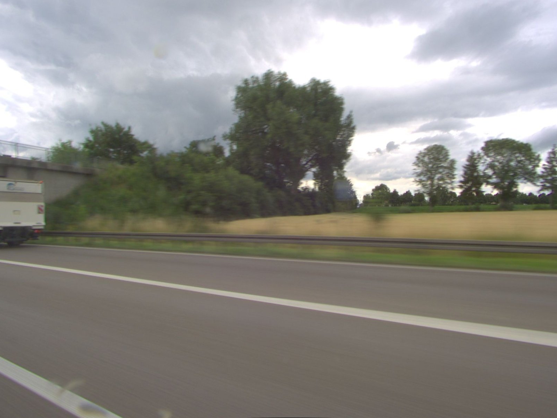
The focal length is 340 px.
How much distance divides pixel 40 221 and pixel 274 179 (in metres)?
47.5

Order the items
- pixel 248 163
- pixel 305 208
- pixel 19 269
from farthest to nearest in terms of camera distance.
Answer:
pixel 305 208
pixel 248 163
pixel 19 269

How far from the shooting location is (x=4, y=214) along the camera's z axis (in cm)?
1701

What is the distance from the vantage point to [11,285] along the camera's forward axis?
7741mm

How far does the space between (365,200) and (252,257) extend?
19.7ft

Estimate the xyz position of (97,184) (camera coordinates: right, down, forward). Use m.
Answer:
(-17.60, -2.29, 33.97)

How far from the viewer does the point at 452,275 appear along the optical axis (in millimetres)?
8411

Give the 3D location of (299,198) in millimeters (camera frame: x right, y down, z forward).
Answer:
(4081, -1960, 66840)

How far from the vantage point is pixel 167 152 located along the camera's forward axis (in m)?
41.3

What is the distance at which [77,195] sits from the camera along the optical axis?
109 ft

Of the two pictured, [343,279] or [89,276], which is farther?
[89,276]

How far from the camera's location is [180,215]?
3239cm

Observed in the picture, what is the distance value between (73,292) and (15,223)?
45.0ft

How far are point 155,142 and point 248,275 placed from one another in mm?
36892

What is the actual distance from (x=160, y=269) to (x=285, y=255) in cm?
445

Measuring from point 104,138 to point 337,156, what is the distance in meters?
40.8

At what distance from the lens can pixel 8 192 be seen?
17.2 metres

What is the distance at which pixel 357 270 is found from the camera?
30.7ft

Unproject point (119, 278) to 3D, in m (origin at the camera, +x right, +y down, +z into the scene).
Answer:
(-3.89, 1.64, 8.48)

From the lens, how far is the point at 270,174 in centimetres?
6202

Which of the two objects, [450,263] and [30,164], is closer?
[450,263]

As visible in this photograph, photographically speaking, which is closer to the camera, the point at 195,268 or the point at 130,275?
the point at 130,275

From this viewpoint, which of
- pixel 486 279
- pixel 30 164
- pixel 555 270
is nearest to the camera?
pixel 486 279
